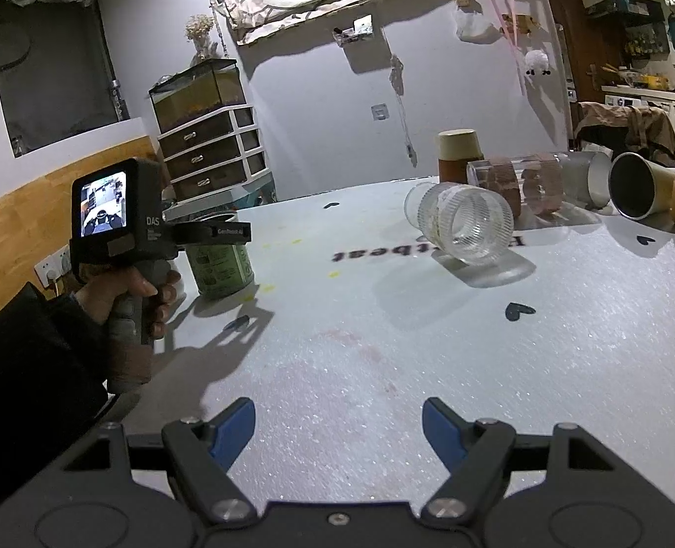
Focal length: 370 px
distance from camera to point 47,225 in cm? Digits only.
97.2
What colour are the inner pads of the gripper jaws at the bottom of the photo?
The inner pads of the gripper jaws are blue.
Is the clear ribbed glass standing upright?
No, the clear ribbed glass is lying on its side.
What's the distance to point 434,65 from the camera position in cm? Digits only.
108.0
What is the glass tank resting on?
On top of the drawer unit.
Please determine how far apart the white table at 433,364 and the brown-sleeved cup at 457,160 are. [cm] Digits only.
34.2
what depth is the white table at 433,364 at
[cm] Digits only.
23.2
